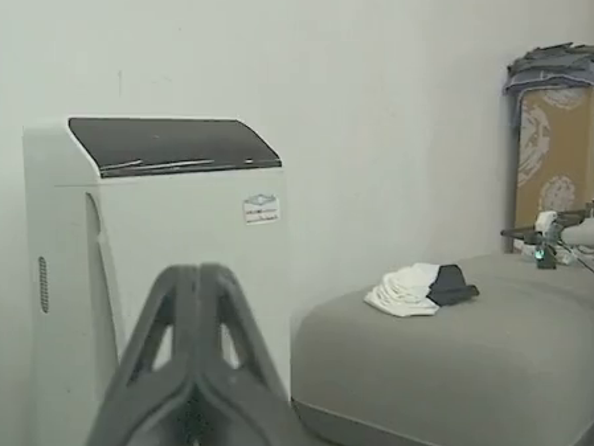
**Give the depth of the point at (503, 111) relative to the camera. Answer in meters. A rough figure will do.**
Approx. 2.45 m

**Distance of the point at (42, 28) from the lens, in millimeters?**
Approx. 1057 mm

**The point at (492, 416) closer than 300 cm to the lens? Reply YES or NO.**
YES

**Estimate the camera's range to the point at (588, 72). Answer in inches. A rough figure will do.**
Approx. 94 in

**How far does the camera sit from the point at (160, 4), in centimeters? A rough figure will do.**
Approx. 125 cm

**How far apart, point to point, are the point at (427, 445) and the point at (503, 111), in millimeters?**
Approx. 1453 mm

